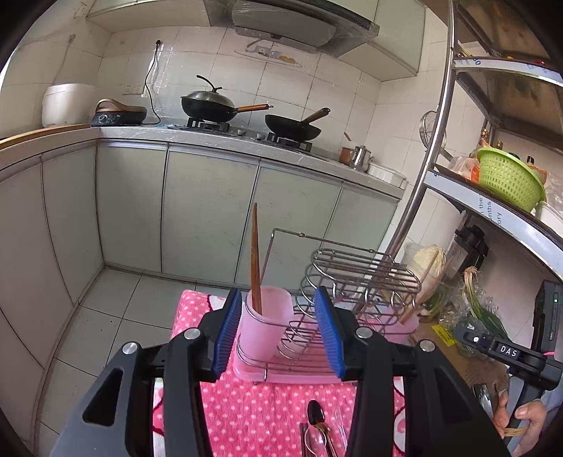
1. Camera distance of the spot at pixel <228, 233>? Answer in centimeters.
The depth is 98.8 cm.
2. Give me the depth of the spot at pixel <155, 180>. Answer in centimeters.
Looks like 80.0 cm.
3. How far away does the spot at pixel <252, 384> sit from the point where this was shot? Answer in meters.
It's about 0.301 m away.
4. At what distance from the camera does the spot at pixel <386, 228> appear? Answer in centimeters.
Maybe 113.7 cm.
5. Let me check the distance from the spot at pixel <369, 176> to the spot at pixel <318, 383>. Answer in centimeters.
~93.7 cm
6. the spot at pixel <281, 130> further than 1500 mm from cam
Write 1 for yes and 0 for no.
0
